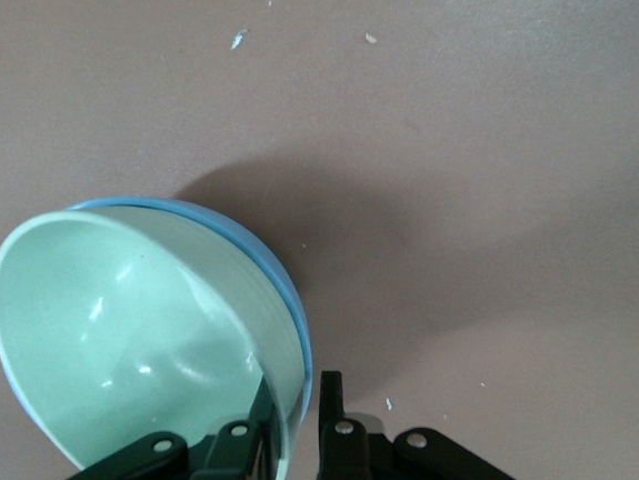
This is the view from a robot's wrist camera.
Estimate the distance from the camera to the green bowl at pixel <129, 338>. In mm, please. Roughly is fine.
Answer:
203
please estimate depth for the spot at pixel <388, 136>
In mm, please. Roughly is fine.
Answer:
188
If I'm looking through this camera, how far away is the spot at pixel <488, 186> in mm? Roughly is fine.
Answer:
186
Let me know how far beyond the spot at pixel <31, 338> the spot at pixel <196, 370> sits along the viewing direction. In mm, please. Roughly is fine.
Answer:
38
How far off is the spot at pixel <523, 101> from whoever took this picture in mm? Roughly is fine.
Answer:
174
